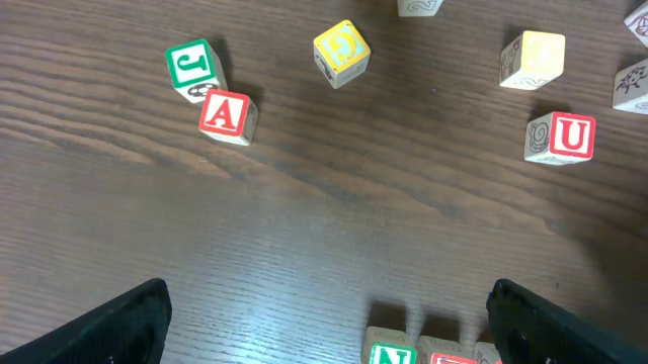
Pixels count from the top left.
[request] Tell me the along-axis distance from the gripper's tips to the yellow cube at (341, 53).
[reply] Roughly 6.8 inches
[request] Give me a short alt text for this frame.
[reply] Wooden letter blocks scattered on a dark wood-grain surface, with two dark gripper tips at the bottom corners.
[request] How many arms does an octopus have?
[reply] Eight
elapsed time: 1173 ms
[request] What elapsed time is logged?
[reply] 1173 ms
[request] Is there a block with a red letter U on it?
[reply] Yes, there is.
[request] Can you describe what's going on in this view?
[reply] Several small letter blocks with colored faces are spread over a brown wood-grain surface, mostly toward the top and right. A few more sit together at the bottom edge between two dark gripper fingers, and the middle of the surface is clear.
